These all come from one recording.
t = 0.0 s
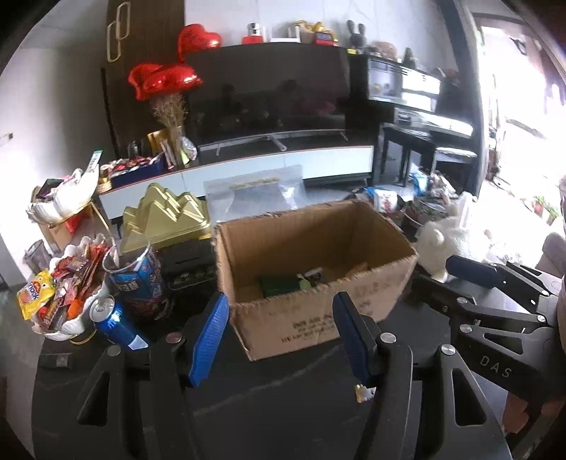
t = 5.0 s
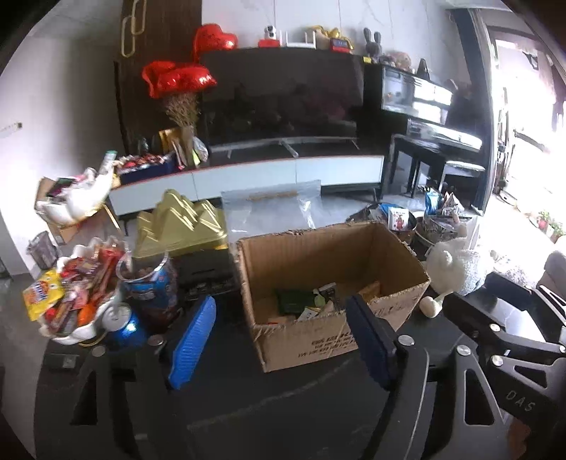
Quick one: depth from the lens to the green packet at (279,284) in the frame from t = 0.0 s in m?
0.368

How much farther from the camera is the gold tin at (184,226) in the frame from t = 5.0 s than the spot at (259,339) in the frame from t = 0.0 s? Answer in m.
0.145

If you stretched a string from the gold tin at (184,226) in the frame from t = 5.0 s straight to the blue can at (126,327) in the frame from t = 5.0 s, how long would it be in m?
0.217

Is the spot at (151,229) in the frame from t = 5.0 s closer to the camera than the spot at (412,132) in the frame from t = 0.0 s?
yes

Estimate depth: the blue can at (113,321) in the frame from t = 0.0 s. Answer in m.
0.225

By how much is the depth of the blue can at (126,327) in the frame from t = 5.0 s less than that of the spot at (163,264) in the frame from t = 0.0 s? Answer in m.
0.112

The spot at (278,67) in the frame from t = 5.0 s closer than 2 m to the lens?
yes

